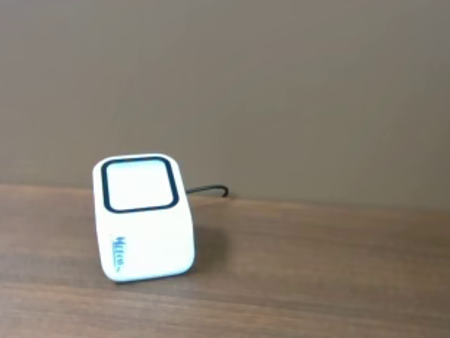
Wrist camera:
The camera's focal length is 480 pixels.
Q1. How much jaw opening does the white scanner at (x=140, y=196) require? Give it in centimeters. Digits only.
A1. 8.7

